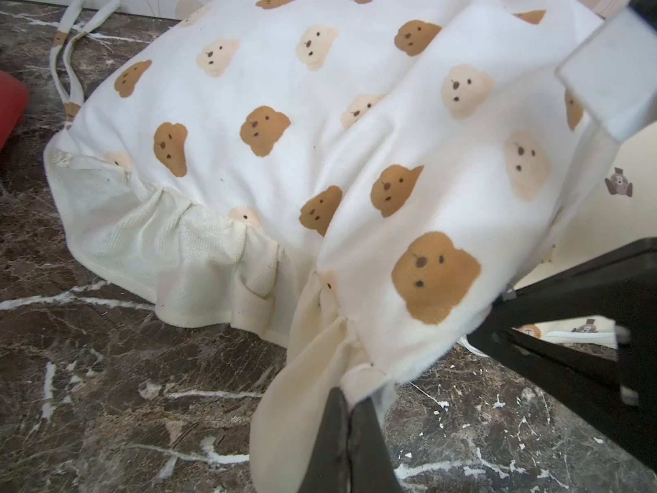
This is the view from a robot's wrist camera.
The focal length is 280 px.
[request] How far from the camera would you say the surface at (437, 28) is?
[A] 0.189 m
[B] 0.053 m
[C] 0.100 m
[D] 0.358 m
[reply] [A] 0.189 m
[request] Checking: how far is the surface at (350, 475) from my camera right now?
[A] 0.064 m
[B] 0.134 m
[reply] [A] 0.064 m
[request] From the camera's viewpoint, is the surface at (373, 80) closer in than the surface at (271, 358)?
[A] Yes
[B] No
[reply] [A] Yes
[request] Between the surface at (364, 463) and the surface at (241, 226), which is further from where the shot was taken?
[A] the surface at (241, 226)
[B] the surface at (364, 463)
[reply] [A] the surface at (241, 226)
[request] The surface at (30, 36) — depth?
[A] 0.255 m
[B] 0.379 m
[reply] [B] 0.379 m
